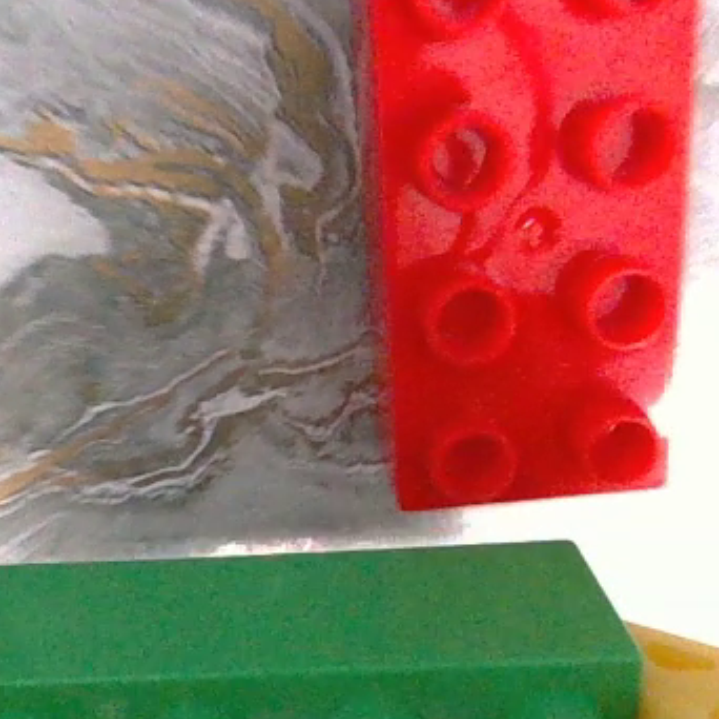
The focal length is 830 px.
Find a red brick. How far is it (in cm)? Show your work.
Location: (528, 192)
Opposite edges: (375, 202), (688, 186)
Size in pixels = √((688 - 375)² + (202 - 186)²) = 313 px
True size ≈ 3.2 cm
Depth = focal length · true size / size in pixels = 830 · 3.2 / 313 = 8.5 cm
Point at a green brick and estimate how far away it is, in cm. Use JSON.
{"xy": [293, 665], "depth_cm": 7.0}
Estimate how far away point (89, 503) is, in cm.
11.6
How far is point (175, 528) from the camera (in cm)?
11.8
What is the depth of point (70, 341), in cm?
10.8
